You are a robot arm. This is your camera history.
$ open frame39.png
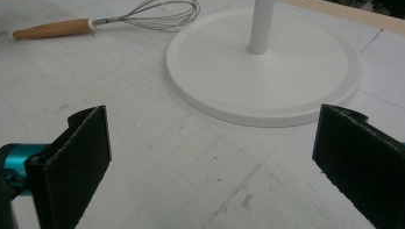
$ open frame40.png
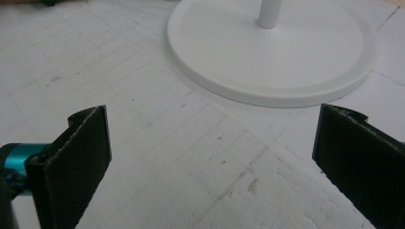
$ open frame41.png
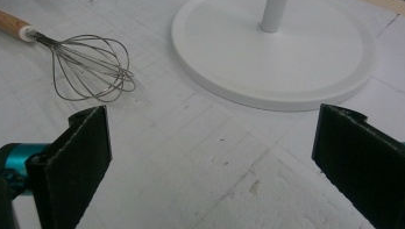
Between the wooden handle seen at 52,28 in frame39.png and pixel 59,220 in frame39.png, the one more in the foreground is pixel 59,220 in frame39.png.
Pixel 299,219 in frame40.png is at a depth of 15.5 centimeters.
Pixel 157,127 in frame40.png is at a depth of 19.4 centimeters.
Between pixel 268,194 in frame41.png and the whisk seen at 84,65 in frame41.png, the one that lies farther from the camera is the whisk seen at 84,65 in frame41.png.
